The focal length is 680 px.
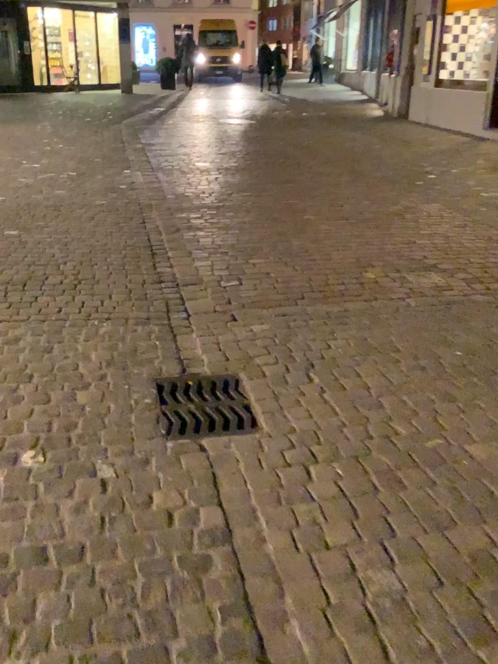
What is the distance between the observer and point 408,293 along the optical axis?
3.95 meters

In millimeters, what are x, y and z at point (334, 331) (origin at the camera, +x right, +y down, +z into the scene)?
(427, -3, 3408)

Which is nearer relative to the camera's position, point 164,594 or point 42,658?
point 42,658

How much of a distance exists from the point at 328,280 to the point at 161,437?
6.54ft

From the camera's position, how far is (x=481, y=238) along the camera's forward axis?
5.00 m

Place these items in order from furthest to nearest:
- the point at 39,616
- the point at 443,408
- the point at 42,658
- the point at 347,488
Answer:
the point at 443,408 → the point at 347,488 → the point at 39,616 → the point at 42,658

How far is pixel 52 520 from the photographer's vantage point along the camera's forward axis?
196 centimetres

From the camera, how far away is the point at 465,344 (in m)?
3.26

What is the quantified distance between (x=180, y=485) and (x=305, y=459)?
0.45 m

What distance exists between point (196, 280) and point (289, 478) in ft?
6.88

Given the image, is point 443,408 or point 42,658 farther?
point 443,408

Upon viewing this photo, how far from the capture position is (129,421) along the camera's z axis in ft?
8.33

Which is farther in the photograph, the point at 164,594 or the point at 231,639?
the point at 164,594

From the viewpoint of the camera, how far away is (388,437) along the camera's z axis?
8.09 ft

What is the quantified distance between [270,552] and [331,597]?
23 centimetres

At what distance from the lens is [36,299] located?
3701 mm

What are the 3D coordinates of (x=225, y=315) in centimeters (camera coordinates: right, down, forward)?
(-12, -9, 360)

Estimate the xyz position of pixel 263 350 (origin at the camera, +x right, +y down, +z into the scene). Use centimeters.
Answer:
(7, 9, 320)

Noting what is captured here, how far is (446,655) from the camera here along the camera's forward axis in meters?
1.57

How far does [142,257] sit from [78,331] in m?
1.28

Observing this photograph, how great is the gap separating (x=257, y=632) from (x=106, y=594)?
15.4 inches

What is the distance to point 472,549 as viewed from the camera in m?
1.90

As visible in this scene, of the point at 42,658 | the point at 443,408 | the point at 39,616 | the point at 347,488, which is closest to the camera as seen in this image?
the point at 42,658
